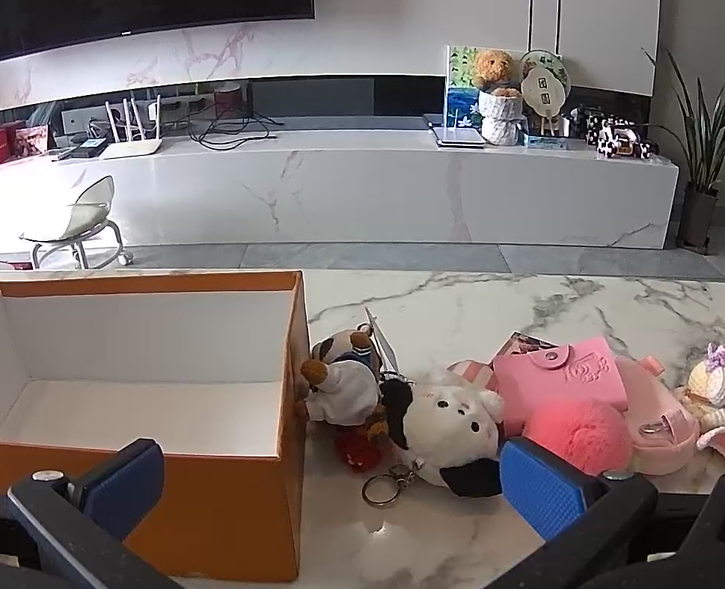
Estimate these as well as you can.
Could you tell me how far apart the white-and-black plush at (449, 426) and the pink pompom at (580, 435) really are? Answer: 92 mm
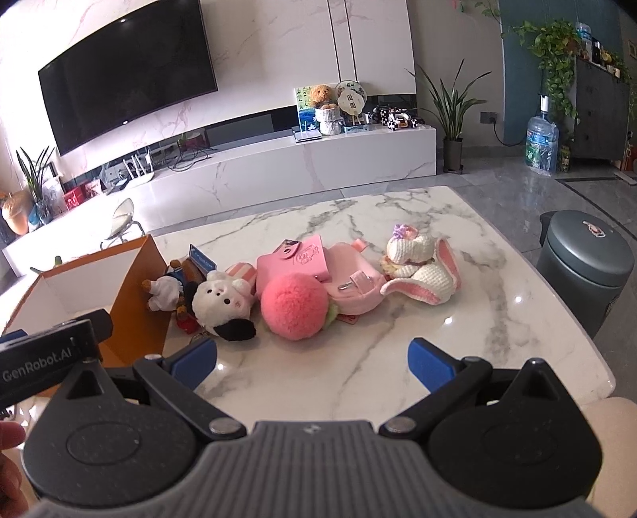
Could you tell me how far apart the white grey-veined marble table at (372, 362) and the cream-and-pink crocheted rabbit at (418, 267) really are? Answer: 139 mm
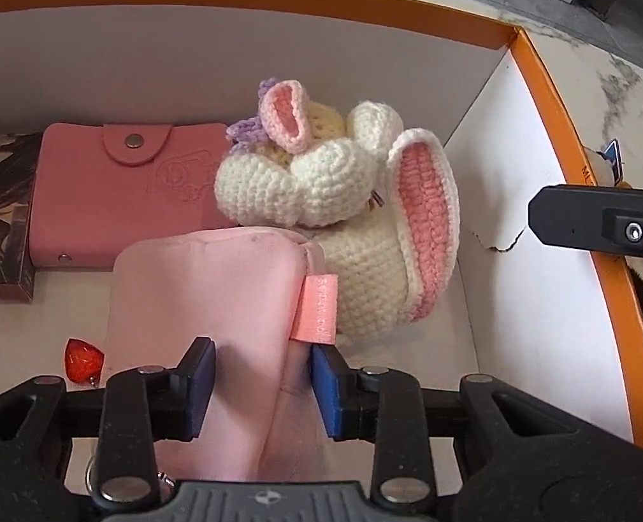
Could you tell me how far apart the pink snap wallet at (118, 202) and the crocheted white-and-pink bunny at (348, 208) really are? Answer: 108 mm
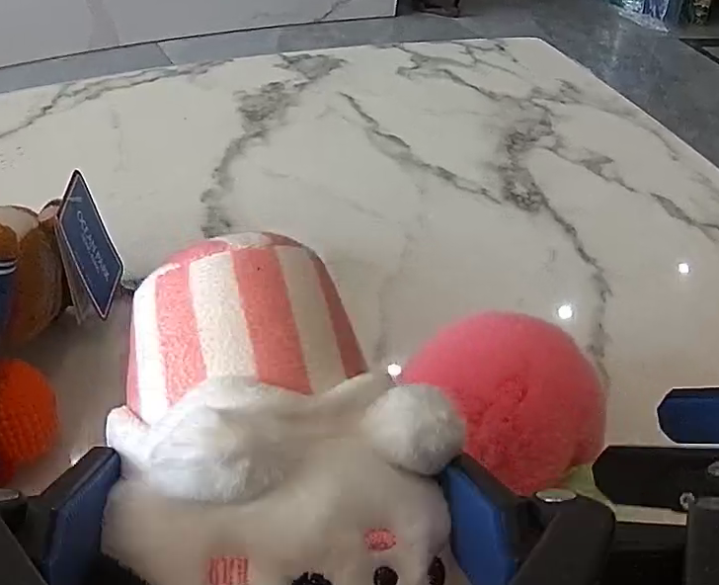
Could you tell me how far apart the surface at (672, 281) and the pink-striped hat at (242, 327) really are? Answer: 351 mm
